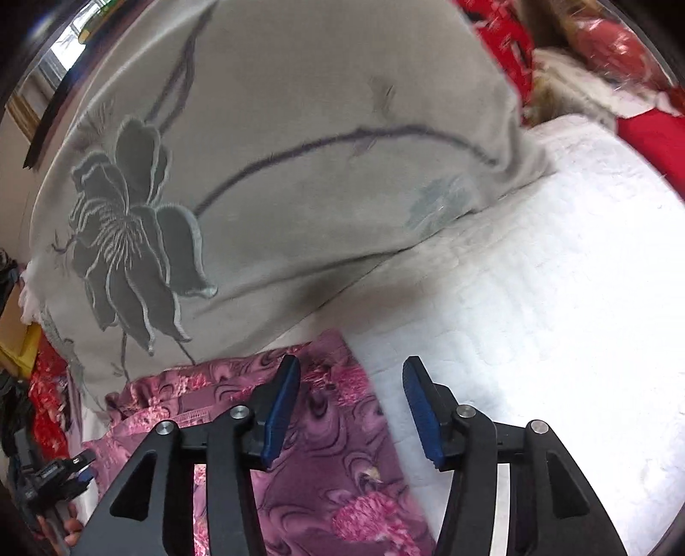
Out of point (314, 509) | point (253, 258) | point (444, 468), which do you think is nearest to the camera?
point (444, 468)

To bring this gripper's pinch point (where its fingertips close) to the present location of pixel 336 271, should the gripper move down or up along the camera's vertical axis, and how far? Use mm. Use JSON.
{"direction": "up", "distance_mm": 49}

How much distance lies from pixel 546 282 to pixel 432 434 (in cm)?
10.4

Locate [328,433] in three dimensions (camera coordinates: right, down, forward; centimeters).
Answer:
(-0.8, 6.3, 10.7)

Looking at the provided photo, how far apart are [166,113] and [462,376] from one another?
0.677 ft

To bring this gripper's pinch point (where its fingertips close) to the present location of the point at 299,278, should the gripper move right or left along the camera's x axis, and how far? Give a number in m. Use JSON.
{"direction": "left", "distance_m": 0.029}

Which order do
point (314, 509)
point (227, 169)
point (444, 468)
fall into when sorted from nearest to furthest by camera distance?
1. point (444, 468)
2. point (314, 509)
3. point (227, 169)

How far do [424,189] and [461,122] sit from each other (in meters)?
0.045

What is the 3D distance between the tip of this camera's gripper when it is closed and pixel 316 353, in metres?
0.018

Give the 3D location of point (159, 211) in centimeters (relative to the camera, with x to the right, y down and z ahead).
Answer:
(-11.1, -4.8, 12.1)

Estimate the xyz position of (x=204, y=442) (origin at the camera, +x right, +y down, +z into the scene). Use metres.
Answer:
(-0.045, 0.047, 0.064)

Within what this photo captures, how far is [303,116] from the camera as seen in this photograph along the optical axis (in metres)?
0.101

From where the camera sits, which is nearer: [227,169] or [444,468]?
[444,468]

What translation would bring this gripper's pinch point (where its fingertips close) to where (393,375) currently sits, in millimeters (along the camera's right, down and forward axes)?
(23, 6, 0)

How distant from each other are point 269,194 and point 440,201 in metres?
0.093

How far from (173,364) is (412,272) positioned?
19.8cm

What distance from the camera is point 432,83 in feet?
0.312

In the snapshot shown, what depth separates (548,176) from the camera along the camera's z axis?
14.0 centimetres

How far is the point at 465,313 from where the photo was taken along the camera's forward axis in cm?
12.9

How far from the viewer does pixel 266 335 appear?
0.170 metres

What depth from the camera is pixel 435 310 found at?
138mm

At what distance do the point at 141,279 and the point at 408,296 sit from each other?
17.7 centimetres

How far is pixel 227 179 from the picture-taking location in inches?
4.55

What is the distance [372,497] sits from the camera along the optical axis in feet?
0.282

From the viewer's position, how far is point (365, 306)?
15.8 cm

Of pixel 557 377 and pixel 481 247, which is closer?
pixel 557 377
